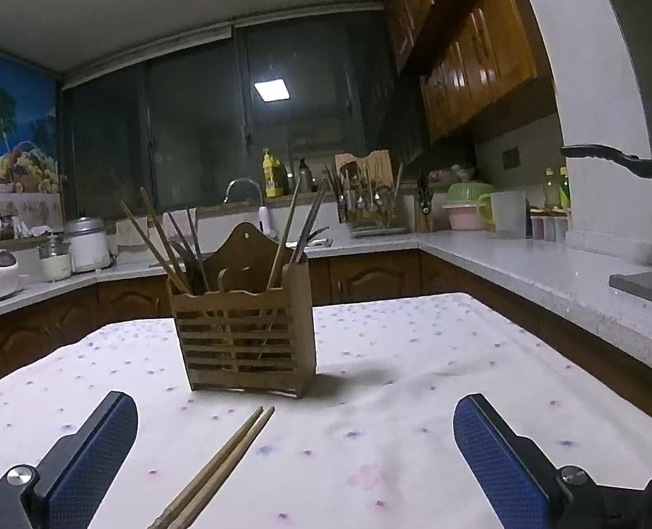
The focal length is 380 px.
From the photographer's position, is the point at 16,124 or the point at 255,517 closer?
the point at 255,517

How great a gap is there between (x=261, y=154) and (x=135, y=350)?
1768 millimetres

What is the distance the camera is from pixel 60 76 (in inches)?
80.12

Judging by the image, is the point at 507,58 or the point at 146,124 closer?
the point at 507,58

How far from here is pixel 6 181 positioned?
62.55 inches

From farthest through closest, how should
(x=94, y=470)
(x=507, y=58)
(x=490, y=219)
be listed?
(x=490, y=219)
(x=507, y=58)
(x=94, y=470)

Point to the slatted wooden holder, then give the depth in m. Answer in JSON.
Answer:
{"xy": [248, 337], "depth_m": 0.385}

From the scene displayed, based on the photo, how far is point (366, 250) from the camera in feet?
4.833

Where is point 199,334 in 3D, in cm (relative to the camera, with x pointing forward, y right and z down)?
(40.1, -14.0, 7.7)

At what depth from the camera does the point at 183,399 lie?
385mm

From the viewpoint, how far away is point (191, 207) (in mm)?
2188

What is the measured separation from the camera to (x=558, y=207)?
1.114 meters

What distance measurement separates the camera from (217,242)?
6.698ft

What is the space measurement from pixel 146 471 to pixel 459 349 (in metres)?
0.373

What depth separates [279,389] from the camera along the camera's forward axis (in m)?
0.390

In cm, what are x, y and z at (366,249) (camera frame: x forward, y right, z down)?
(147.3, 15.6, -5.8)

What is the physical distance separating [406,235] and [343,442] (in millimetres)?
1527

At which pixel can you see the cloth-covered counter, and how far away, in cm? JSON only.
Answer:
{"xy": [409, 510], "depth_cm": 19.8}

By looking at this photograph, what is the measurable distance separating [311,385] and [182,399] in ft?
0.479
